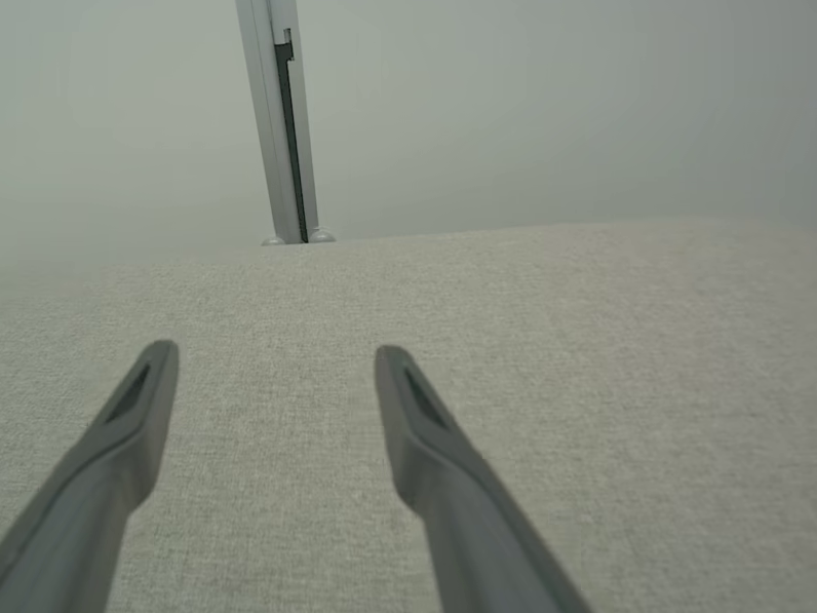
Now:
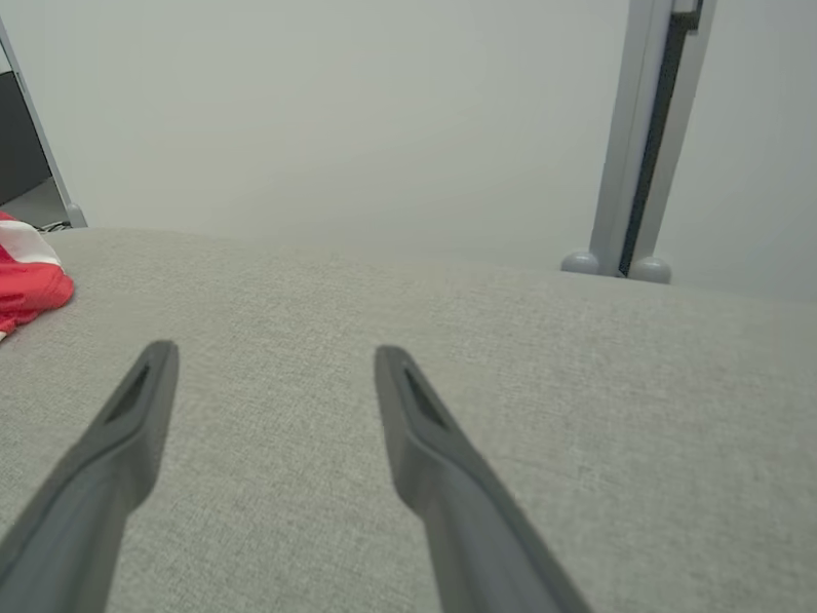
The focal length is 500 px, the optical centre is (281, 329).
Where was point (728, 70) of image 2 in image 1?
[321, 83]
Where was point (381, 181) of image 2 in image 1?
[99, 205]
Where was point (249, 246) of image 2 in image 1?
out of view
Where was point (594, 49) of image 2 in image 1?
[228, 77]
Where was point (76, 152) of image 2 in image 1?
out of view
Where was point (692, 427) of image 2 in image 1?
[244, 326]
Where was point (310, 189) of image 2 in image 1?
[38, 222]
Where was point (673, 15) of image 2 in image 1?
[275, 46]
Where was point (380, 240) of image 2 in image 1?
[115, 258]
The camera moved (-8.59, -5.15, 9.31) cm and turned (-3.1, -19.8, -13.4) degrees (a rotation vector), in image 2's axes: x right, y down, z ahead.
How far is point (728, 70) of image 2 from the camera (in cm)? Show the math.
In image 1: (321, 83)
Lens distortion: too large to triangulate
Estimated depth ≈ 42.2 cm
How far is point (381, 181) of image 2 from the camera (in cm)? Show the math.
In image 1: (99, 205)
Lens distortion: small
Corrected for the turn = (99, 205) rotated by (3.1, 19.8, 13.4) degrees = (311, 165)
Parallax in x = 311 − 381 = -70 px
Pixels from centre = 311 − 281 = 30 px
Depth = (focal length × move right − pixels from centre × move ahead) / parallax = (500 × (-8.59) − 30 × 9.31) / (-70) = (-4295 − 279.3) / (-70) = -4574.3 / (-70) = 65.3 cm
